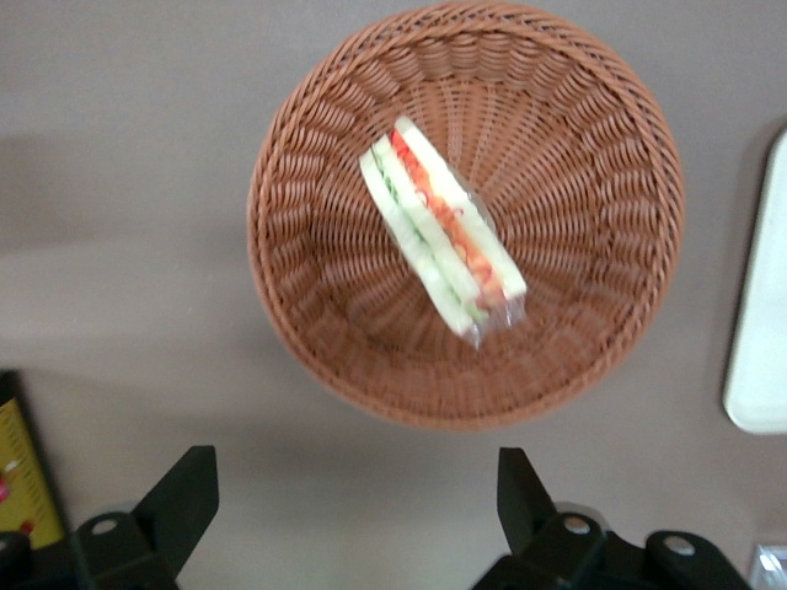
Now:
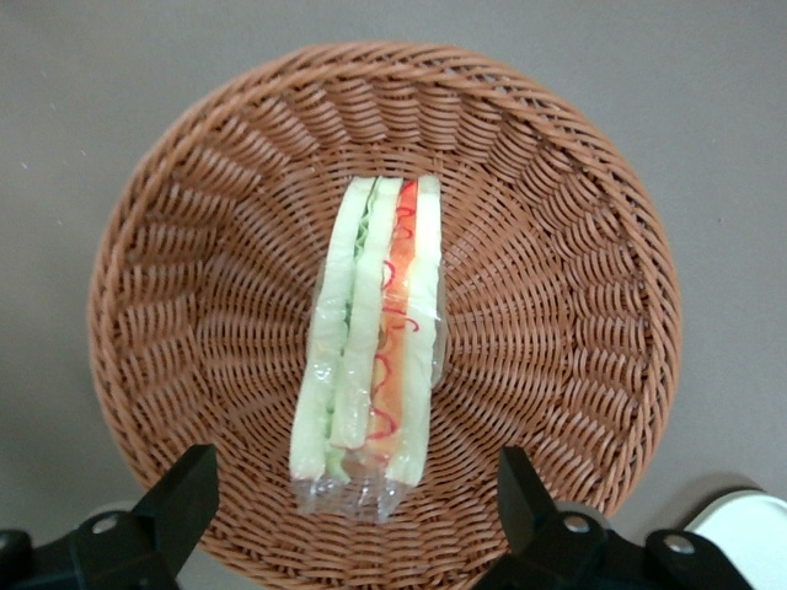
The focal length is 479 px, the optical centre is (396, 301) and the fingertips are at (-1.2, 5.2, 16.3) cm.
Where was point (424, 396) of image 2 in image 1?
[494, 243]
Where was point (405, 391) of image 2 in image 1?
[480, 248]
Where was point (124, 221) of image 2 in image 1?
[260, 256]
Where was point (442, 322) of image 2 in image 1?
[473, 196]
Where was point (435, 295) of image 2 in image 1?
[458, 185]
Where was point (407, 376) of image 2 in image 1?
[476, 239]
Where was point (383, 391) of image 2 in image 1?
[469, 258]
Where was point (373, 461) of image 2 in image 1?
[493, 295]
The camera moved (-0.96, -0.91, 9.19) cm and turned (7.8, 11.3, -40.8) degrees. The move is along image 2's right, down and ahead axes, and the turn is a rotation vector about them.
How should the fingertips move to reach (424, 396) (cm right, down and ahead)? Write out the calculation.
Same point in image 1: (494, 243)
Lens distortion: small
With the camera's turn undone = (494, 243) rotated by (-7.8, -11.3, 40.8) degrees = (397, 348)
Parallax in y = 348 - 396 = -48 px
Pixels from centre = 348 - 301 = 47 px
Depth = (focal length * move down - pixels from centre * move ahead) / parallax = (479 * (-0.91) - 47 * 9.19) / (-48) = (-435.89 - 431.93) / (-48) = -867.82 / (-48) = 18.1 cm
Right of the camera = (x - centre x) * depth / focal length = (424 - 396) * 18.1 / 479 = 1.1 cm
Down from the camera = (y - centre y) * depth / focal length = (396 - 301) * 18.1 / 479 = 3.6 cm
Offset = (right, down, depth) - fingertips = (1.1, 3.6, 18.1) - (-1.2, 5.2, 16.3) = (2.3, -1.6, 1.8) cm
Between the fingers? no
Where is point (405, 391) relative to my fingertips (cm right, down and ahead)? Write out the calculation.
Same point in image 1: (480, 248)
Lens distortion: small
With the camera's turn undone = (480, 248) rotated by (-7.8, -11.3, 40.8) degrees = (384, 343)
Parallax in y = 343 - 391 = -48 px
Pixels from centre = 343 - 301 = 42 px
Depth = (focal length * move down - pixels from centre * move ahead) / parallax = (479 * (-0.91) - 42 * 9.19) / (-48) = (-435.89 - 385.98) / (-48) = -821.87 / (-48) = 17.1 cm
Right of the camera = (x - centre x) * depth / focal length = (405 - 396) * 17.1 / 479 = 0.3 cm
Down from the camera = (y - centre y) * depth / focal length = (391 - 301) * 17.1 / 479 = 3.2 cm
Offset = (right, down, depth) - fingertips = (0.3, 3.2, 17.1) - (-1.2, 5.2, 16.3) = (1.5, -2.0, 0.8) cm
Between the fingers? no
